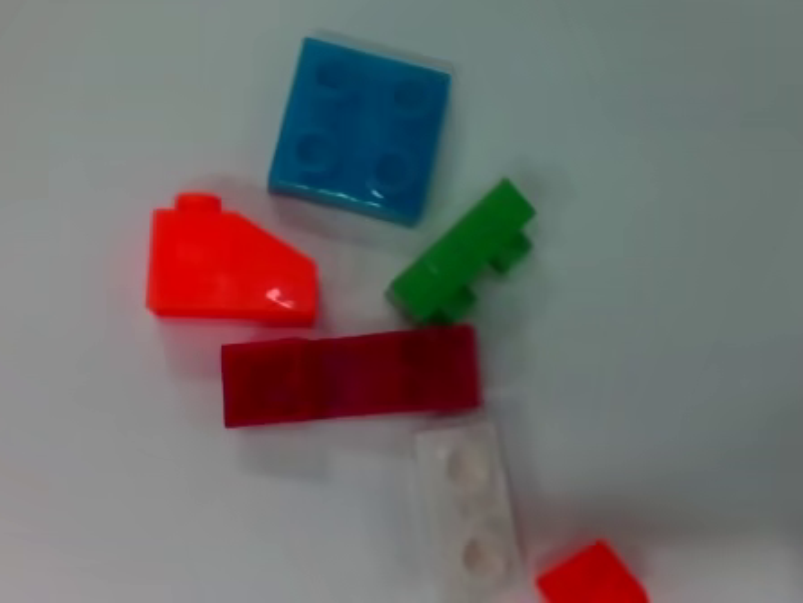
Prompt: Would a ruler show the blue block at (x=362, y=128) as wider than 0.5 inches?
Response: Yep.

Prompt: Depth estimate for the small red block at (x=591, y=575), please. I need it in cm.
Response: 20.4

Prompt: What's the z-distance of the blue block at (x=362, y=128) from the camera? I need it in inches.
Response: 8.5

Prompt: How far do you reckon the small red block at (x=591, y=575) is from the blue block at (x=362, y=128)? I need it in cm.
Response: 9.5

